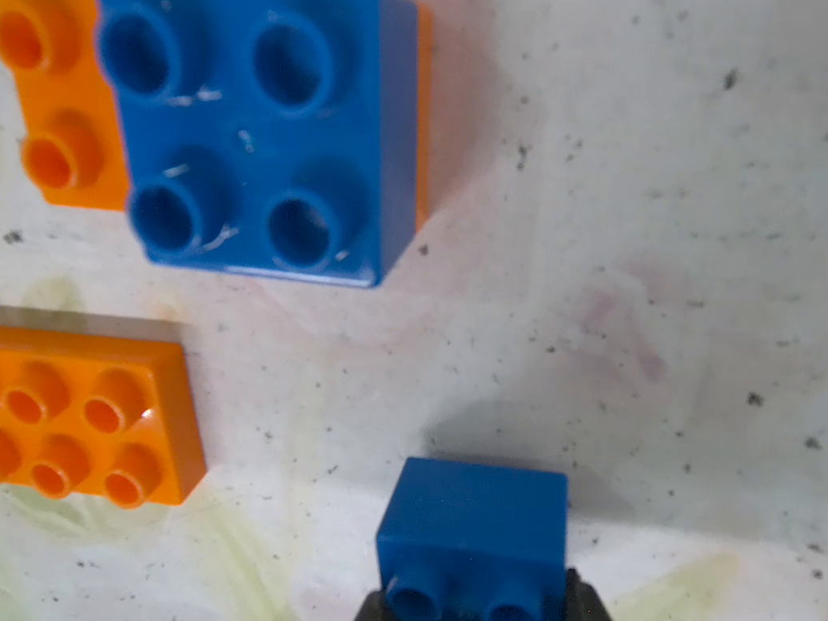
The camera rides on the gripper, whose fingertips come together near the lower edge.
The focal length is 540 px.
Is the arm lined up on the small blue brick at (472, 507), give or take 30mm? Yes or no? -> yes
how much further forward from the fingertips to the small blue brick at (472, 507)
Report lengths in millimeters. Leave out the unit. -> 7
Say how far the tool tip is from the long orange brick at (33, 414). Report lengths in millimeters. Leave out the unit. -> 93
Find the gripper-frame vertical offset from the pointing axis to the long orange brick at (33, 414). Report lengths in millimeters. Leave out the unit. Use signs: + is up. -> 24
